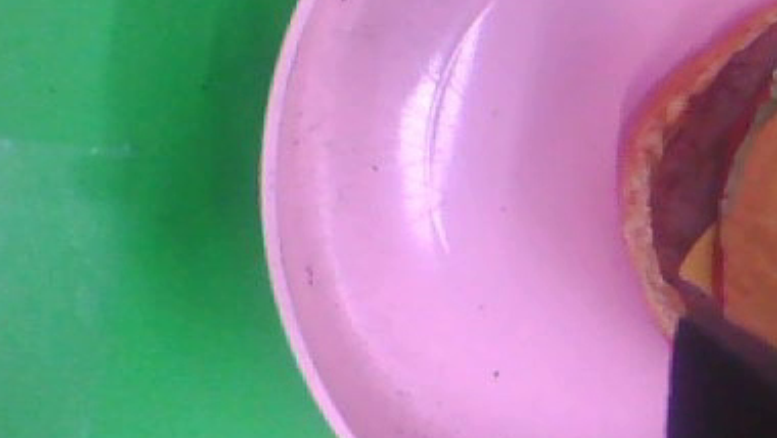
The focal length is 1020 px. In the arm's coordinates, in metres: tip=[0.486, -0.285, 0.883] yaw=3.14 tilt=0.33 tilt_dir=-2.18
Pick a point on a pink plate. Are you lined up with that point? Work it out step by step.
Pink plate: at (467, 193)
Where the gripper would land: (191, 219)
Offset right in the picture ≈ 0.065 m
Offset up in the picture ≈ 0.005 m
Picture right, in the arm's axes = (cos(yaw), sin(yaw)) = (cos(3.14), sin(3.14)) = (-1.000, 0.002)
Picture up, in the arm's axes = (-sin(yaw), cos(yaw)) = (-0.002, -1.000)
Move = offset right × picture right + offset up × picture up = 0.065 × (-1.000, 0.002) + 0.005 × (-0.002, -1.000) = (-0.065, -0.005) m
Target = tip + move = (0.486, -0.285) + (-0.065, -0.005) = (0.421, -0.290) m
Length of the move = √((-0.065)² + (-0.005)²) = 0.065 m
Lined up (within 0.02 m)? 0.065 ≥ 0.02, so no
